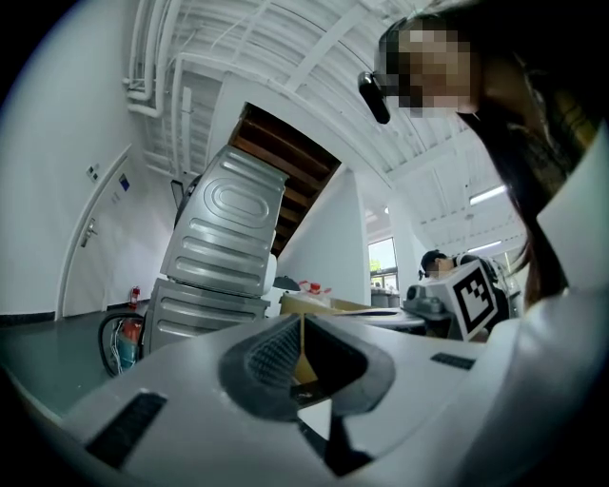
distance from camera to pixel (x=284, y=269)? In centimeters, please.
226.0 cm
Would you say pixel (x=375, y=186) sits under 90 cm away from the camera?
no
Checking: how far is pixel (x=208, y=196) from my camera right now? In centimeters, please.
60.6 cm
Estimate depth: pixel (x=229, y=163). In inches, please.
28.0 in
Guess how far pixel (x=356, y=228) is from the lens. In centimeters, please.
132.1 cm
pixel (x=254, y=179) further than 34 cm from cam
yes
